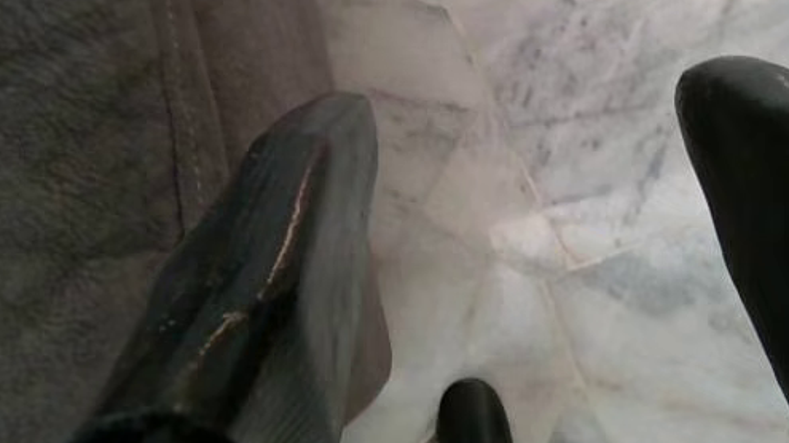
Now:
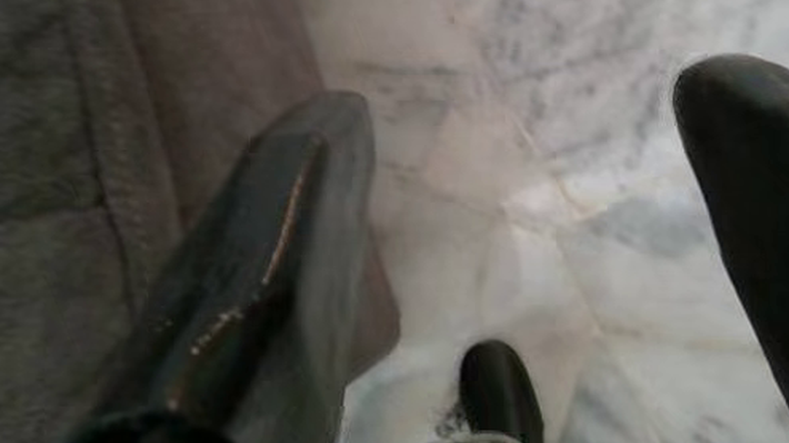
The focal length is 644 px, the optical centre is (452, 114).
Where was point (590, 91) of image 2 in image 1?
[596, 145]
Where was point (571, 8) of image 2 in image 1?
[586, 62]
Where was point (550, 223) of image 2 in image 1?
[543, 270]
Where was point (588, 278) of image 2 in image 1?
[576, 327]
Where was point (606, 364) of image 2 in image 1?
[585, 414]
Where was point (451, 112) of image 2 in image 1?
[459, 149]
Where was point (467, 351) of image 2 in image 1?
[449, 387]
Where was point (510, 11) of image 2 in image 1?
[527, 58]
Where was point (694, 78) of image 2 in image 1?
on the gripper
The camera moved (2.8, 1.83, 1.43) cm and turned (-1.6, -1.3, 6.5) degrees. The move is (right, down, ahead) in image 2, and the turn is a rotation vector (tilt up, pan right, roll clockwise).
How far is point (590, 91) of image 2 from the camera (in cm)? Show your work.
Match in image 1: (596, 145)
Lens distortion: small
Without the rotation = (596, 145) rotated by (1.6, 1.3, -6.5) degrees = (613, 110)
Disparity in x = 613 - 590 = 23 px
Pixels from centre = 613 - 452 = 161 px
Depth = (focal length * move right - pixels from centre * move ahead) / disparity = (644 * 2.8 - 161 * 1.43) / 23 = (1803.2 - 230.23) / 23 = 1572.97 / 23 = 68.4 cm
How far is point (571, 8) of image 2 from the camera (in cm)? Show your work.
Match in image 1: (586, 62)
Lens distortion: small
Without the rotation = (586, 62) rotated by (1.6, 1.3, -6.5) degrees = (594, 28)
Disparity in x = 594 - 571 = 23 px
Pixels from centre = 594 - 452 = 142 px
Depth = (focal length * move right - pixels from centre * move ahead) / disparity = (644 * 2.8 - 142 * 1.43) / 23 = (1803.2 - 203.06) / 23 = 1600.14 / 23 = 69.6 cm
